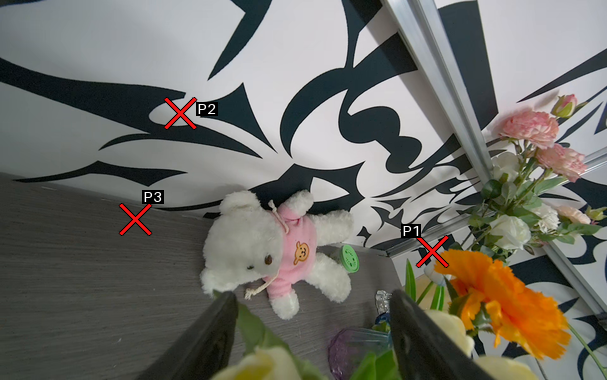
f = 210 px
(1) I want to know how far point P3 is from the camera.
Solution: approximately 304 millimetres
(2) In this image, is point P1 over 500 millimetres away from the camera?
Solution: yes
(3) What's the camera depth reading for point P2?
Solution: approximately 244 millimetres
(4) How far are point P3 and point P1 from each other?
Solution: approximately 907 millimetres
